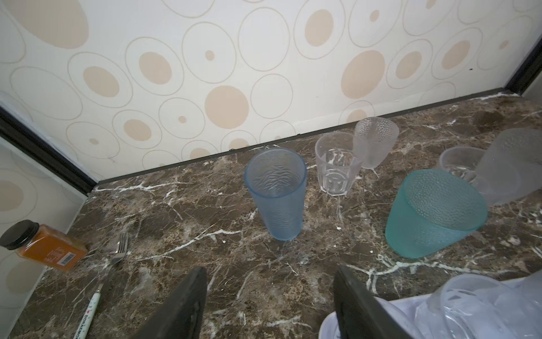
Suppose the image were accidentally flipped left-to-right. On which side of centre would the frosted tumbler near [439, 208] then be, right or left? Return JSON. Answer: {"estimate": "left"}
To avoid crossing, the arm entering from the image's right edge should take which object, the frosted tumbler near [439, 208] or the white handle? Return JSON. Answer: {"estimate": "the frosted tumbler"}
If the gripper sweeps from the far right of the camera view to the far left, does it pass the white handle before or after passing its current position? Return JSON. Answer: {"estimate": "after"}
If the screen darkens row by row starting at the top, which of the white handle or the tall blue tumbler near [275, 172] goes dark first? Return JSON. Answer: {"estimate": "the tall blue tumbler"}
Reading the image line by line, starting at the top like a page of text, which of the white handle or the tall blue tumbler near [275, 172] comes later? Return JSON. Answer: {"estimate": "the white handle"}
